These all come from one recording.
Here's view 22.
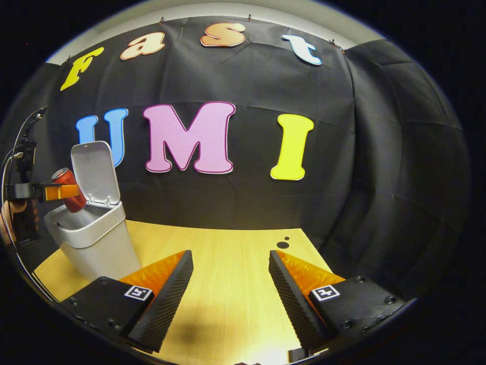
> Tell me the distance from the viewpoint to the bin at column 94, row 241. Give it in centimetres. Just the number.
20.7
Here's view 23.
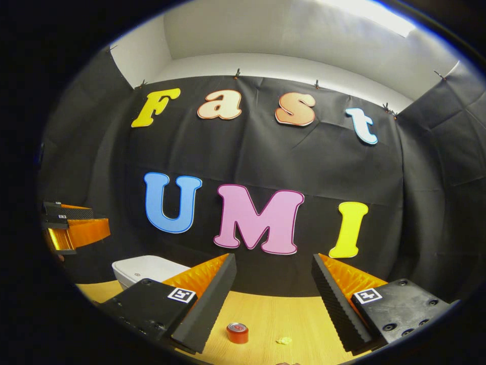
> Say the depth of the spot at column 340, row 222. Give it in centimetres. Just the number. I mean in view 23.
59.7
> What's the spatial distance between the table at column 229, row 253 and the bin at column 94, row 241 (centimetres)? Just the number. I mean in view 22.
48.0
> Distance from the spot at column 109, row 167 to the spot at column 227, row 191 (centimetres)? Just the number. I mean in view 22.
46.2
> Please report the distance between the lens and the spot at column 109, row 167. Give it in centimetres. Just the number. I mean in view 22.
30.3
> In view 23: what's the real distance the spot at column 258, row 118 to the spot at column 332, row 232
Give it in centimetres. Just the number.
69.3
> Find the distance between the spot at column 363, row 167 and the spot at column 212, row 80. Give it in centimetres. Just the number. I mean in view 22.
82.0
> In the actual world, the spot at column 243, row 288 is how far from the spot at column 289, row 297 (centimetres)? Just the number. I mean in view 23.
24.9
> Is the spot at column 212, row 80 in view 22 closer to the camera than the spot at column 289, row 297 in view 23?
Yes.
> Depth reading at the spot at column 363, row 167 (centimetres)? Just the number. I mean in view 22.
65.0
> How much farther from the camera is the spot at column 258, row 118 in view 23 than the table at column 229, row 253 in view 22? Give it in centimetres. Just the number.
14.8
